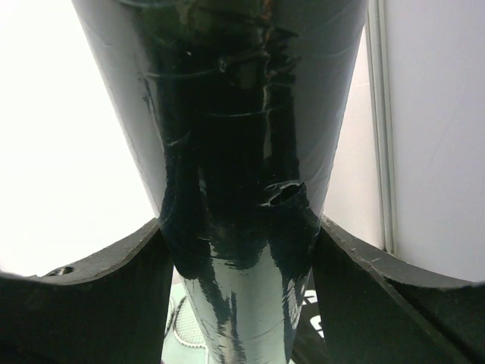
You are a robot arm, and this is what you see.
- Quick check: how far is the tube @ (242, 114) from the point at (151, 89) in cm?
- Around 2 cm.
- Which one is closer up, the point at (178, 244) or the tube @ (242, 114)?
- the tube @ (242, 114)
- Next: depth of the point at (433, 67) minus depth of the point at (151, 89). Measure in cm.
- The point at (433, 67) sits 45 cm further back.
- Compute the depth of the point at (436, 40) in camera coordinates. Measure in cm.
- Depth: 49 cm.
